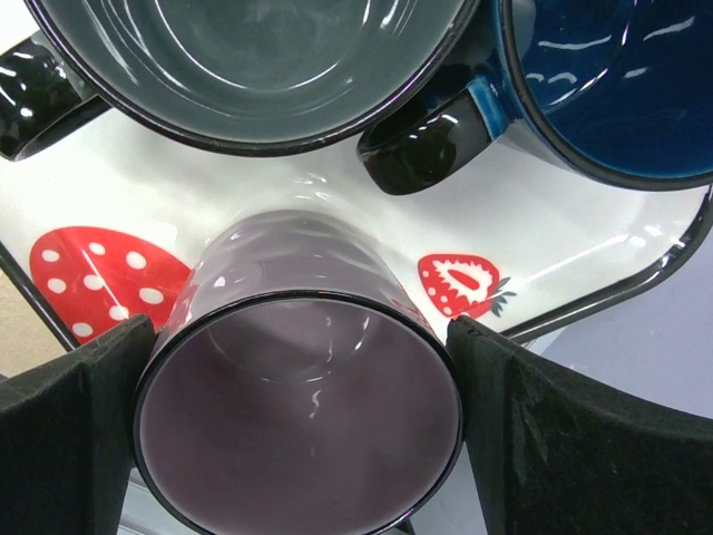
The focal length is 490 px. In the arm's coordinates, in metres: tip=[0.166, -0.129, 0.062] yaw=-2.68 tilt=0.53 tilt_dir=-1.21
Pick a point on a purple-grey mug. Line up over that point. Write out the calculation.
Purple-grey mug: at (300, 422)
Where the gripper would land: (300, 301)
Gap right in the picture ≈ -0.001 m
Gap up in the picture ≈ -0.034 m
Picture right, in the arm's axes = (cos(yaw), sin(yaw)) = (cos(-2.68), sin(-2.68)) = (-0.895, -0.445)
Picture up, in the arm's axes = (-sin(yaw), cos(yaw)) = (0.445, -0.895)
Move = gap right × picture right + gap up × picture up = -0.001 × (-0.895, -0.445) + (-0.034) × (0.445, -0.895) = (-0.014, 0.031) m
Goal = tip + move = (0.166, -0.129) + (-0.014, 0.031) = (0.152, -0.098) m
Length of the move = √((-0.014)² + 0.031²) = 0.034 m
Already lined up (within 0.02 m)? 0.034 ≥ 0.02, so no
